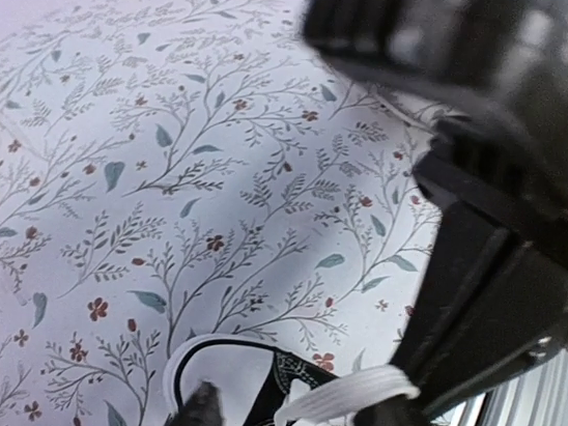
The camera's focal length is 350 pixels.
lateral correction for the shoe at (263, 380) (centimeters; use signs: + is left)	2.1
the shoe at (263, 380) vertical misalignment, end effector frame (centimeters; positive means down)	7.7
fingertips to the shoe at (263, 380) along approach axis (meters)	0.068
